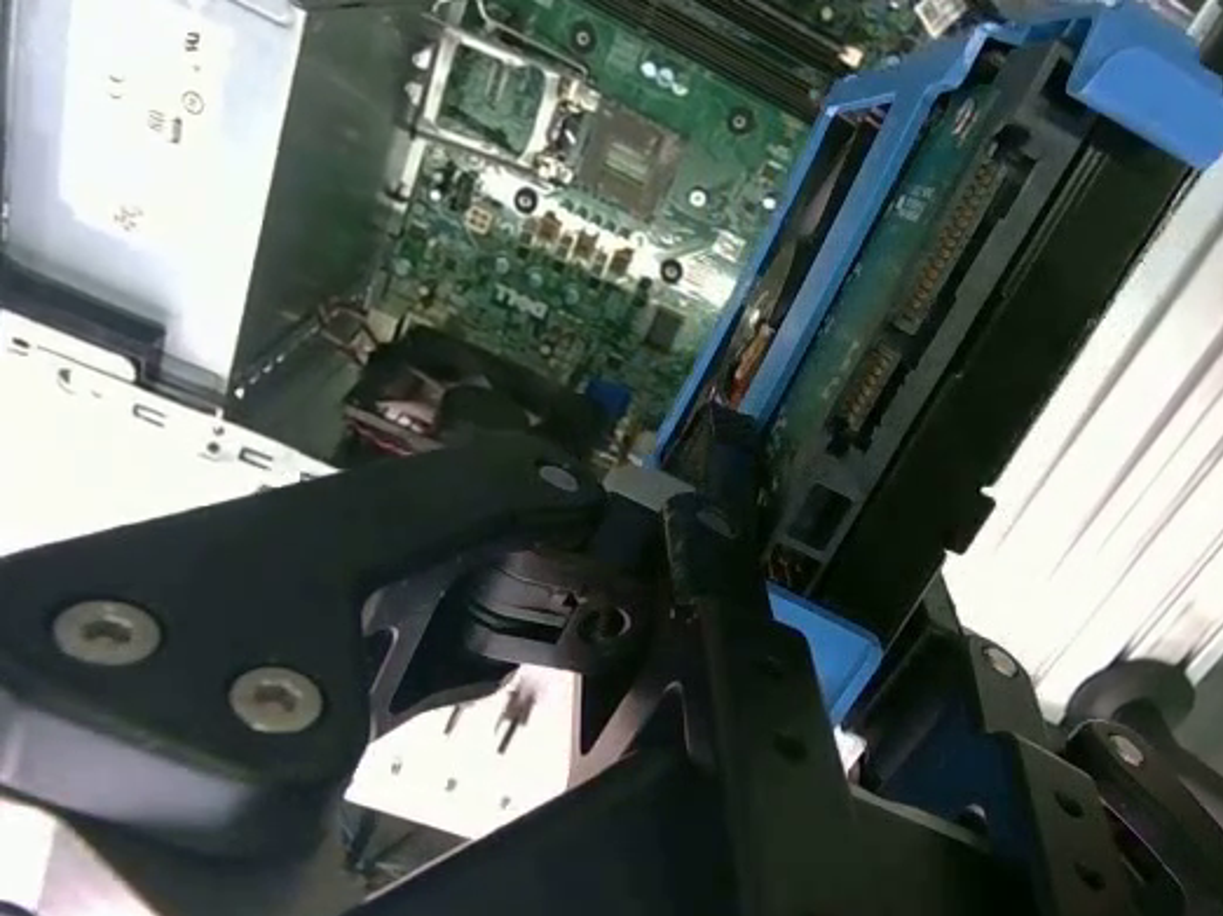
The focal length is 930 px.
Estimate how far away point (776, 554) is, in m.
0.128
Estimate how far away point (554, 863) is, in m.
0.070
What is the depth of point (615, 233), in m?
0.438
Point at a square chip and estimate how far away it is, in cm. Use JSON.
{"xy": [633, 153], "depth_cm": 41.9}
